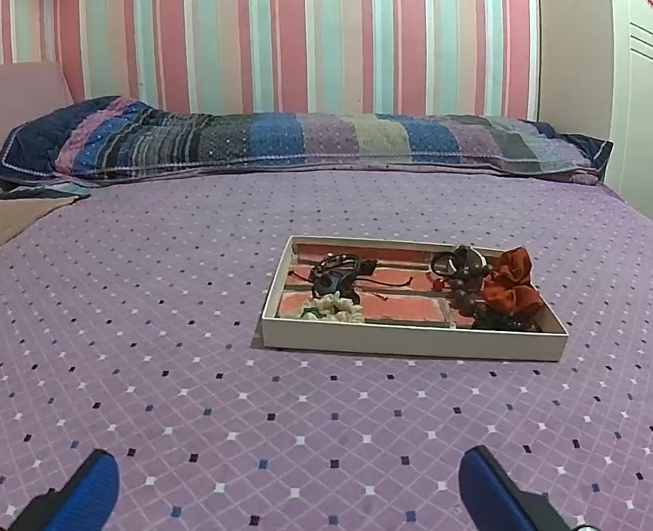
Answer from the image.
The depth of the point at (x=580, y=420) is 320 millimetres.
For the point at (x=446, y=219) versus the point at (x=238, y=268), the deeper object is the point at (x=446, y=219).
Between the point at (x=238, y=268) and the point at (x=238, y=45), the distance is 1505 millimetres.
Measured from the camera, the point at (x=202, y=204) is 953 millimetres away.
The distance from the camera to the point at (x=373, y=305) is 512 millimetres.
Of the two, the point at (x=238, y=45) and the point at (x=76, y=258), the farther is the point at (x=238, y=45).
Between the point at (x=202, y=204) and the point at (x=76, y=258), the distance is 352 millimetres.
